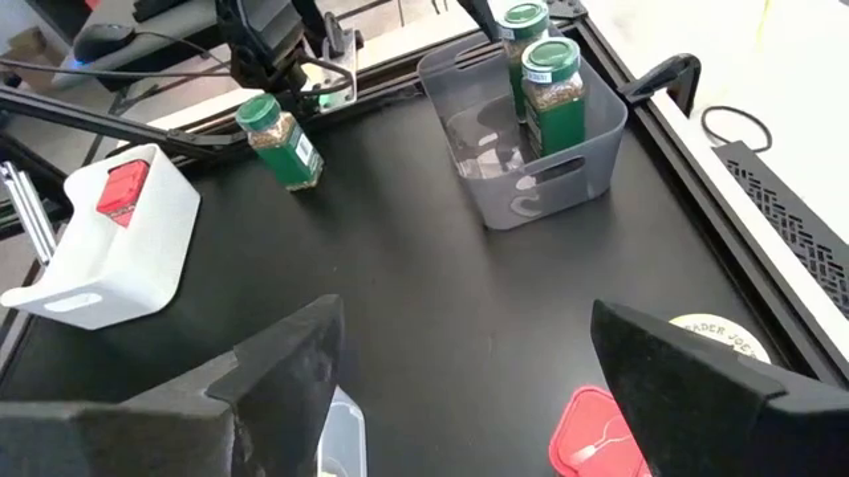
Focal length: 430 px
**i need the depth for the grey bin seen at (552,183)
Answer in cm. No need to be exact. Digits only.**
36

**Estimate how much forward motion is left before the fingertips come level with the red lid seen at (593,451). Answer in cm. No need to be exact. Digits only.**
6

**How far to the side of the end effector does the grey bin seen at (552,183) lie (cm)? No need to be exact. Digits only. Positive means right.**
9

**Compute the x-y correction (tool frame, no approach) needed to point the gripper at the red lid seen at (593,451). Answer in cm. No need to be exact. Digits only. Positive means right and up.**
[7, -11]

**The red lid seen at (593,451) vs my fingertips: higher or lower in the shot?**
lower

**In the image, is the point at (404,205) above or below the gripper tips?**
above

